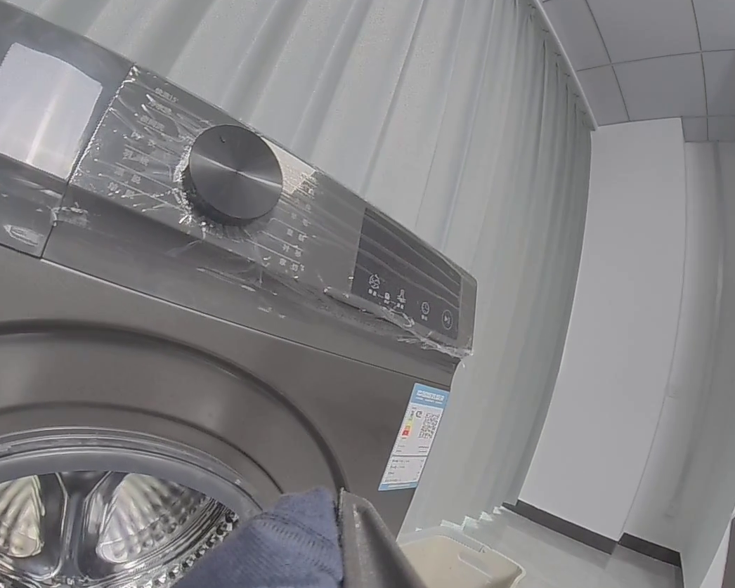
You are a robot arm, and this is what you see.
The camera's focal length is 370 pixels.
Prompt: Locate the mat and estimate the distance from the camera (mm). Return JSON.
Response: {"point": null, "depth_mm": null}

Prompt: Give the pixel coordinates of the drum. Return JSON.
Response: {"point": [58, 553]}

